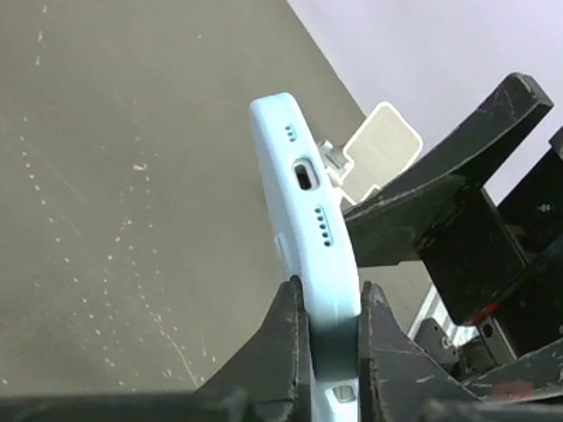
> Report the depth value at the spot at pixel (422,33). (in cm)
67.3
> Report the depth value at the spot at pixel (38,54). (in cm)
43.7
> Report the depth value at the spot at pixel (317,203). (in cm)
12.6
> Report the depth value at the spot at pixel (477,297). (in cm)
22.9
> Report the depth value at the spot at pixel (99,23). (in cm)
48.3
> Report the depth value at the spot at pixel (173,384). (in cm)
41.1
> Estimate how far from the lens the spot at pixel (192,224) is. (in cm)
47.2
